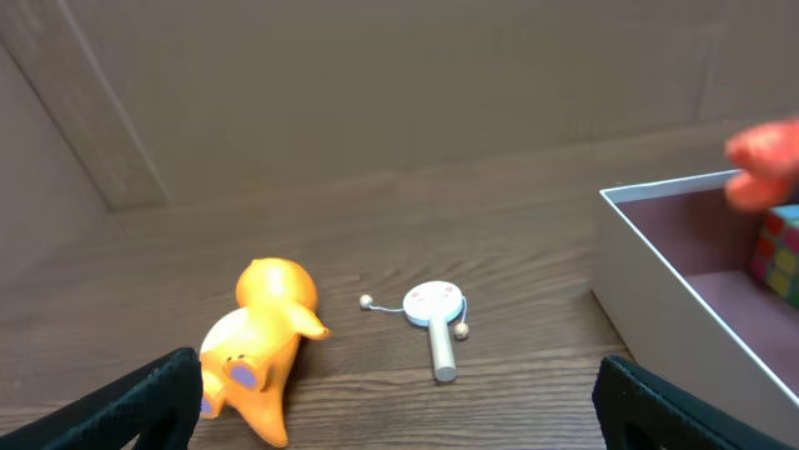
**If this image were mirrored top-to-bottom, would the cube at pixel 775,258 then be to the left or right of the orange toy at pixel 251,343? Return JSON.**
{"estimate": "right"}

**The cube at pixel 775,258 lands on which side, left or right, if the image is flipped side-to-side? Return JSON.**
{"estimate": "left"}

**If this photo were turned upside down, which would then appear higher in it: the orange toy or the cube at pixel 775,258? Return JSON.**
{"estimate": "the orange toy"}

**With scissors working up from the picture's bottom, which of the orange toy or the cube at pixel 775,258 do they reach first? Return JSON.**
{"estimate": "the orange toy"}

